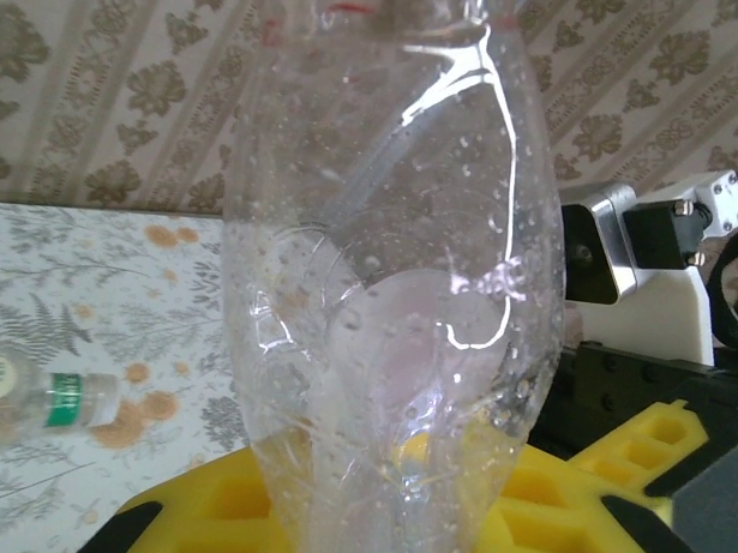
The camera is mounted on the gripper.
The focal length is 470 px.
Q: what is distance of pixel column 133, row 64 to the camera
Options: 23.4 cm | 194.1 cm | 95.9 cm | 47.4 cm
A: 47.4 cm
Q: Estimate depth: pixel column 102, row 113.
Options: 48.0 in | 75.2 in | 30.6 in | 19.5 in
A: 19.5 in
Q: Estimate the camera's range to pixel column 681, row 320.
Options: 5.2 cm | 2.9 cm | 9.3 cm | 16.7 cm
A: 16.7 cm
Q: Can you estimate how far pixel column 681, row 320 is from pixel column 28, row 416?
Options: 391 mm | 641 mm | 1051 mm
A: 391 mm
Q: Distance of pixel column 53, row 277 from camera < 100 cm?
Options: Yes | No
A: Yes
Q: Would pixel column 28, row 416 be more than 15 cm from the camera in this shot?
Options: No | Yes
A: Yes
